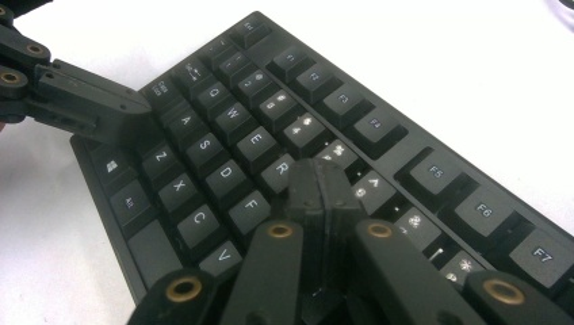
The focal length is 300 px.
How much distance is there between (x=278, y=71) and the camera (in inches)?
5.71

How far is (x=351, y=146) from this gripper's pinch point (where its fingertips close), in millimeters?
22

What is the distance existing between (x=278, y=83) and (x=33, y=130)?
16.2 cm

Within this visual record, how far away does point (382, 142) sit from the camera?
115mm

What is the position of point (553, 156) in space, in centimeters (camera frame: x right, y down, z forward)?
(11.2, -0.3, 12.2)

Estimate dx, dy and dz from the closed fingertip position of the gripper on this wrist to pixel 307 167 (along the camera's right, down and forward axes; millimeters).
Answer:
(-2, -5, -19)

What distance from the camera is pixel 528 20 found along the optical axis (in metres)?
0.160

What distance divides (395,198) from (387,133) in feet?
0.086

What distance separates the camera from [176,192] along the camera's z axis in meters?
0.122

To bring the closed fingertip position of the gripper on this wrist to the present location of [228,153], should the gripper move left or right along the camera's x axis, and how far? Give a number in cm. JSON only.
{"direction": "left", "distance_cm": 3.4}

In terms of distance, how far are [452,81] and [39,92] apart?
186 millimetres

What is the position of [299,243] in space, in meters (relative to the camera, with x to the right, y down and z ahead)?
(0.003, 0.017, 0.063)

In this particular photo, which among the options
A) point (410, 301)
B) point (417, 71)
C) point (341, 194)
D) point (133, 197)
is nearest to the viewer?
point (410, 301)

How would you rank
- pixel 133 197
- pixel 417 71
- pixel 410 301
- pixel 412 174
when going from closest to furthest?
1. pixel 410 301
2. pixel 412 174
3. pixel 133 197
4. pixel 417 71

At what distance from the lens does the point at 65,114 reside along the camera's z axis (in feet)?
0.397

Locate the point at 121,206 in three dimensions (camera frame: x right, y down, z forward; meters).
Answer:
(-0.071, 0.019, 0.125)

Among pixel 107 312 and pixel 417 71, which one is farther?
pixel 417 71

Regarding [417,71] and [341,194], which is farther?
[417,71]

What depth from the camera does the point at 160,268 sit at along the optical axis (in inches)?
4.31

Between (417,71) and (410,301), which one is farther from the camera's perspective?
(417,71)

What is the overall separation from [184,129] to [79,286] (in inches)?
3.31

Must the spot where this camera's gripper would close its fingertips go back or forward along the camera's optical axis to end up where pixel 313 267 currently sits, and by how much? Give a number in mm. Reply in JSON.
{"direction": "back", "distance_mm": 37}

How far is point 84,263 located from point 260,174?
9.5 cm

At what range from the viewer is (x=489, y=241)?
0.299ft

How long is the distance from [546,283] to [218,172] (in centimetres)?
11.3

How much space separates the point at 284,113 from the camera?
12.9 cm

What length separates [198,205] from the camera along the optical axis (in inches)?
4.64
